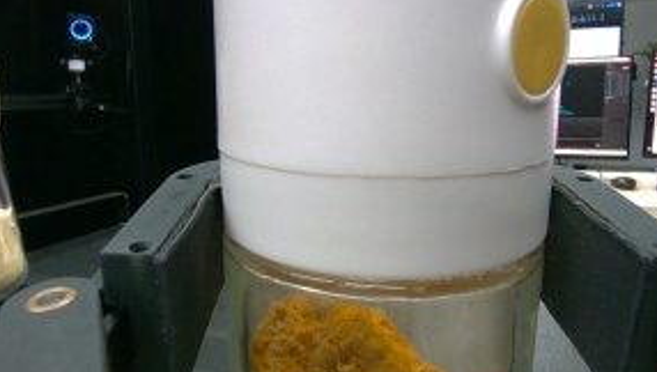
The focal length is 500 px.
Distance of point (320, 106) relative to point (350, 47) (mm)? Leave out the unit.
9
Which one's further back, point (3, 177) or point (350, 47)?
point (3, 177)
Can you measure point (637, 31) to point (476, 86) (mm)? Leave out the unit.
6033
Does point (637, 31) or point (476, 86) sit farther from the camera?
point (637, 31)
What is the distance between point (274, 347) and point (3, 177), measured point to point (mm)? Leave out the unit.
257
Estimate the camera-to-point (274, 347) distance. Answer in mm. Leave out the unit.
80
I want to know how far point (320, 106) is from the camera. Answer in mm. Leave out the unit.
67
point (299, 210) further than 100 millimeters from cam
no
